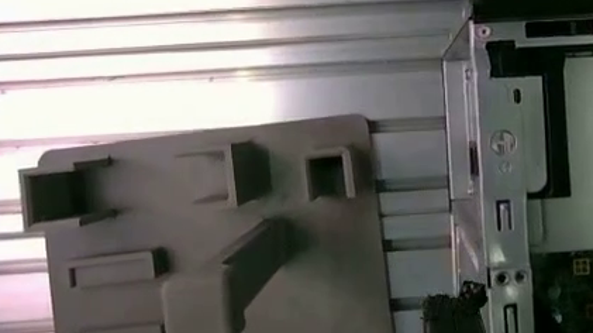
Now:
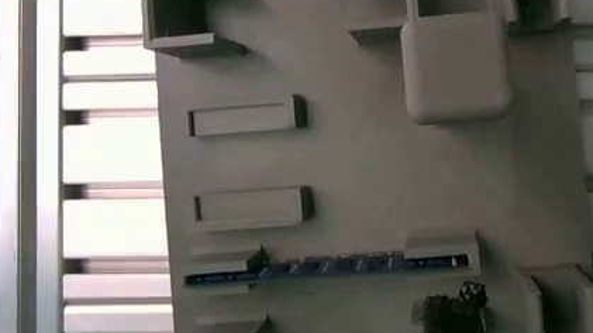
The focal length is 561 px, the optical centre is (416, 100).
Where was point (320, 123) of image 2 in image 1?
[178, 268]
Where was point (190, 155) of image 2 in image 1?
[73, 303]
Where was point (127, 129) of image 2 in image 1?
[24, 277]
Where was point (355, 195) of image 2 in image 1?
hidden
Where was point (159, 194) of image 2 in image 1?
[53, 328]
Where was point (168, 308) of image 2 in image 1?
out of view
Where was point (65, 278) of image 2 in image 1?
out of view
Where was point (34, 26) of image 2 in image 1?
out of view
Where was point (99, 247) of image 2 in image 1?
out of view
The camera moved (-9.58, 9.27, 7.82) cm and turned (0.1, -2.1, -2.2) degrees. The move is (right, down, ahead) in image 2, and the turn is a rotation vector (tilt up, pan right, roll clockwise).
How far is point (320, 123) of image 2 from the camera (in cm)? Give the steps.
Match in image 1: (178, 268)
Lens distortion: small
Corrected for the turn = (178, 268) rotated by (-0.1, 2.1, 2.2) degrees = (196, 258)
Disparity in y = 258 − 123 = 135 px
Pixels from centre = 258 − 100 = 158 px
Depth = (focal length × move down − pixels from centre × move ahead) / disparity = (561 × 9.27 − 158 × 7.82) / 135 = (5200.47 − 1235.56) / 135 = 3964.91 / 135 = 29.4 cm
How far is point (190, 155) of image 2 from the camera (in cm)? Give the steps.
Match in image 1: (73, 303)
Lens distortion: small
Corrected for the turn = (73, 303) rotated by (-0.1, 2.1, 2.2) degrees = (93, 287)
Disparity in y = 287 − 155 = 132 px
Pixels from centre = 287 − 100 = 187 px
Depth = (focal length × move down − pixels from centre × move ahead) / disparity = (561 × 9.27 − 187 × 7.82) / 132 = (5200.47 − 1462.34) / 132 = 3738.13 / 132 = 28.3 cm
